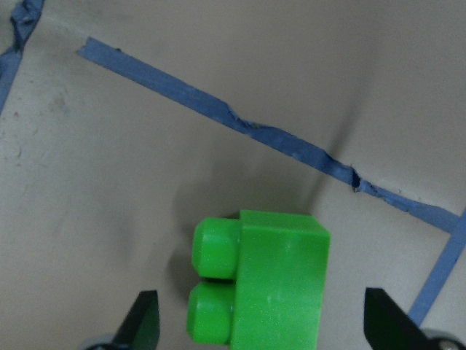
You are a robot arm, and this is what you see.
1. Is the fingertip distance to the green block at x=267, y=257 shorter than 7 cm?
Yes.
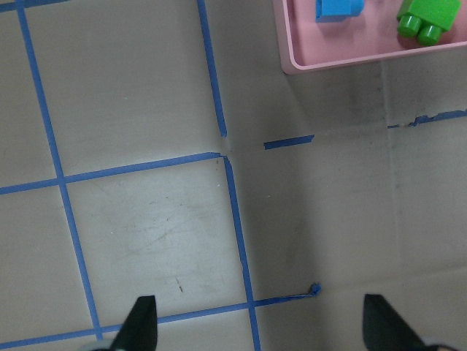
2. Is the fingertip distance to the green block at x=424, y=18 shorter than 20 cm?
No.
